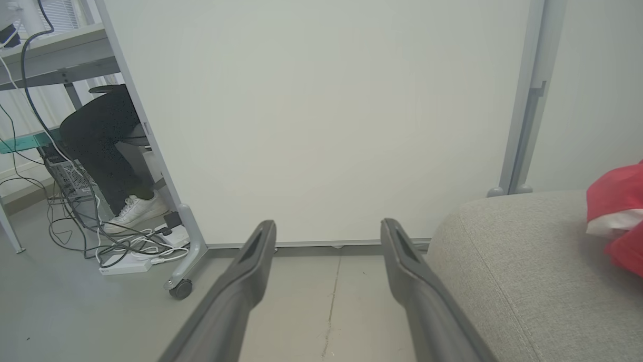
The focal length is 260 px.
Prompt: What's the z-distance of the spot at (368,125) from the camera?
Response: Around 0.63 m

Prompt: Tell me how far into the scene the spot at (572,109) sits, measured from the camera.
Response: Around 0.56 m

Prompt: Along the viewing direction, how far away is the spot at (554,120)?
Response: Around 0.58 m

